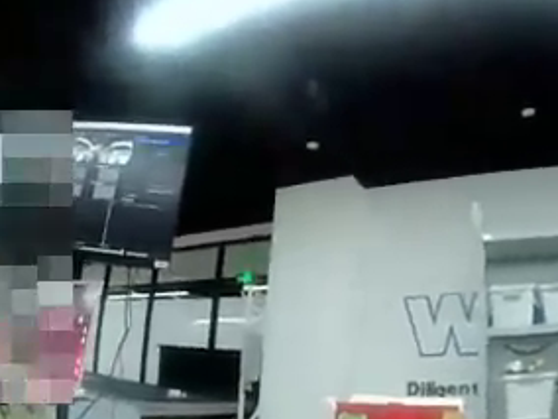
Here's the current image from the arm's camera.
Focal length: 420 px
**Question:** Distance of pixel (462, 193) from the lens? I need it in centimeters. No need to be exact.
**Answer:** The camera is 302 centimeters from pixel (462, 193).

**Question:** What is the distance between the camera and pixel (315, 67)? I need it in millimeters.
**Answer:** 2367 millimeters, roughly.

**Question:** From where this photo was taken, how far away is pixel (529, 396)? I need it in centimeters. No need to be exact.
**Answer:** That's 177 centimeters.

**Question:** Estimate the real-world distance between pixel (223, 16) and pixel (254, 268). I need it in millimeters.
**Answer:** I'd say 2888 millimeters.

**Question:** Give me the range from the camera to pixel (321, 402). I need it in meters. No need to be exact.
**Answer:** Estimated at 2.75 meters.

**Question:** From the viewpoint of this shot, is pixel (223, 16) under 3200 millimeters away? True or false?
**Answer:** true

